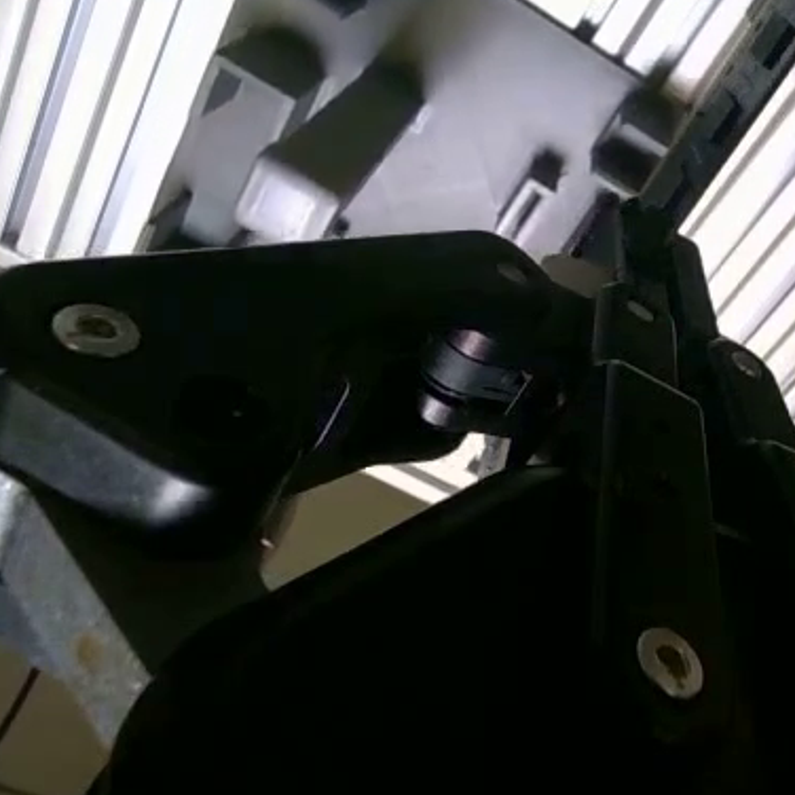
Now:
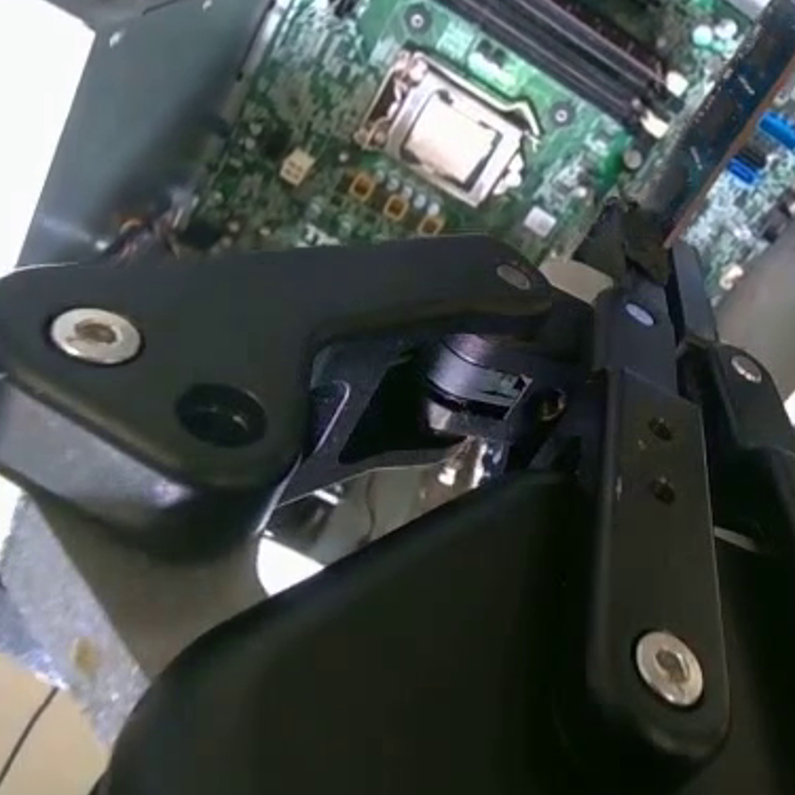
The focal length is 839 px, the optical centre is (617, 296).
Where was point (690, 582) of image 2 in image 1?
on the gripper
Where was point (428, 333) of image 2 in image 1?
on the gripper
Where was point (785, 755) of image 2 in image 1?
on the gripper
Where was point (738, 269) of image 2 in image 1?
out of view
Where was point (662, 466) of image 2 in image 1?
on the gripper
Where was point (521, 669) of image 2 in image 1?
on the gripper
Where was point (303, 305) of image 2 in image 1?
on the gripper
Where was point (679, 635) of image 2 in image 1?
on the gripper
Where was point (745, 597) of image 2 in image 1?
on the gripper
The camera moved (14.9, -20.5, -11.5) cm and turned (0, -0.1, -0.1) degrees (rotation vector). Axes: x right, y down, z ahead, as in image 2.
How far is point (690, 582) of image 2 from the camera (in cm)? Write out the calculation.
Match in image 1: it moves with the camera, so can't triangulate
Depth ≈ 7.3 cm
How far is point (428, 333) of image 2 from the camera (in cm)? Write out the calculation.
Match in image 1: it moves with the camera, so can't triangulate
Depth ≈ 9.6 cm
